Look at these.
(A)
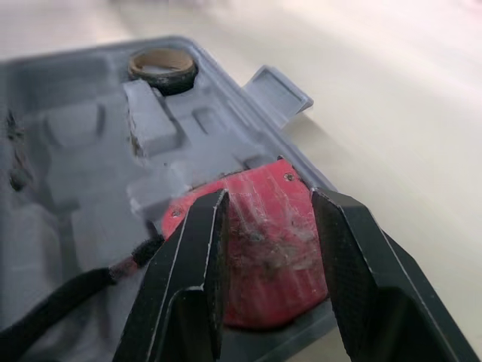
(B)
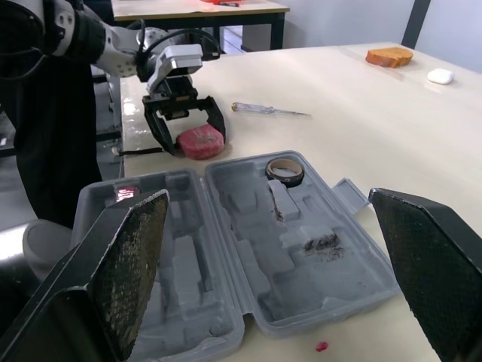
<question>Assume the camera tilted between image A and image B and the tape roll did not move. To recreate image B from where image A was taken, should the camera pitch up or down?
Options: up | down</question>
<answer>up</answer>
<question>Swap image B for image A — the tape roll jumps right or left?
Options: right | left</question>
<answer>left</answer>
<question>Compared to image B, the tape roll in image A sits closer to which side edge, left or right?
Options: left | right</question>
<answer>left</answer>
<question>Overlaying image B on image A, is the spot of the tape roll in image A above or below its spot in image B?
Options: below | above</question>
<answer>above</answer>
